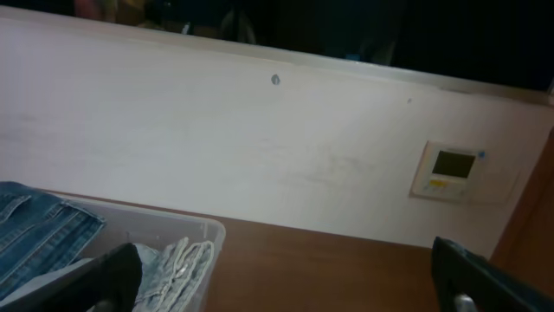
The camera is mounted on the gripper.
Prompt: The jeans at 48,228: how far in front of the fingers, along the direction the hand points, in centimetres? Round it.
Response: 21 centimetres.

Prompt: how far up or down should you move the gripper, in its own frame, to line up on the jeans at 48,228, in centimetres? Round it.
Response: Down by 16 centimetres.

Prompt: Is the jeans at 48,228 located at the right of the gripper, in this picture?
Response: Nope.

